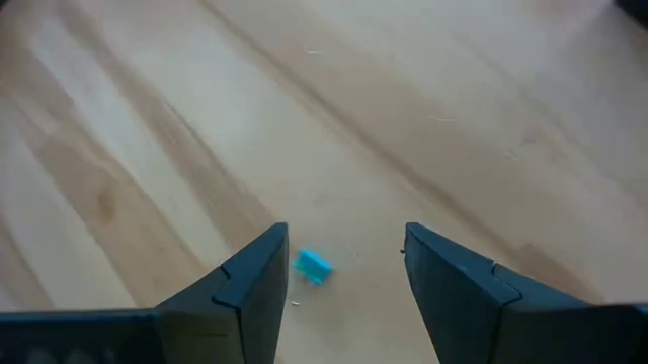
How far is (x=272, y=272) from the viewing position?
79 millimetres

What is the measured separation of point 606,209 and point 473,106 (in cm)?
6.2

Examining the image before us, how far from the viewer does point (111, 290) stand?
0.588 feet

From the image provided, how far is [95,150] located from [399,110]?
17.7 centimetres

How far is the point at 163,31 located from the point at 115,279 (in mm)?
144

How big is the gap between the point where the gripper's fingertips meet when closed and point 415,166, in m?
0.051

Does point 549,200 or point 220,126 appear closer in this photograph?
point 549,200

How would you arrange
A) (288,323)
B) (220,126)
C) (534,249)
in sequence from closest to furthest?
1. (534,249)
2. (288,323)
3. (220,126)

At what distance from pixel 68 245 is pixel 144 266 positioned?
2.26 inches

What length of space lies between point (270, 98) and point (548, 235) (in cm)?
13.5

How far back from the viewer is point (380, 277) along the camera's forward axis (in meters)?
0.141

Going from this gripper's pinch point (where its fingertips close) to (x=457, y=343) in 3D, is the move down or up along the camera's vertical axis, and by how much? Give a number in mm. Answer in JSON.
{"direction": "down", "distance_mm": 19}

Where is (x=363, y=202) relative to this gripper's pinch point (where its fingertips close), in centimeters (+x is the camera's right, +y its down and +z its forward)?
(0.8, -0.9, 3.8)

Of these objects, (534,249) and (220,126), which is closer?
(534,249)

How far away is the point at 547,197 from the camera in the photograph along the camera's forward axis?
12.7cm

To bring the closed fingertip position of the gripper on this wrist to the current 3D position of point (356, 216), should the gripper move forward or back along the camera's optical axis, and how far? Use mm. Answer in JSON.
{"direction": "forward", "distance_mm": 38}

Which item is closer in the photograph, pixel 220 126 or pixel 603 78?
pixel 603 78

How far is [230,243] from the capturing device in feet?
0.535

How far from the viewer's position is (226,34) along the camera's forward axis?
7.05 inches

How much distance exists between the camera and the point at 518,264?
127 millimetres

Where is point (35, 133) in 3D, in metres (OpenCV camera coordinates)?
(-0.186, -0.031, 0.212)

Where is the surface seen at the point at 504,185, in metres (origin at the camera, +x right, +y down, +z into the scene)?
(0.074, 0.002, 0.132)

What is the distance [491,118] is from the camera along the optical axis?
136mm

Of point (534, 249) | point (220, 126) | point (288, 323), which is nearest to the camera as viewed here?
point (534, 249)

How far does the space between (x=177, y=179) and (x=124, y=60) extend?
8.7 cm

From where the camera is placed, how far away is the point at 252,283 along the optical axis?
0.214 feet

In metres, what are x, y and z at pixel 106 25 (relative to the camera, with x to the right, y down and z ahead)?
(-0.136, -0.098, 0.206)
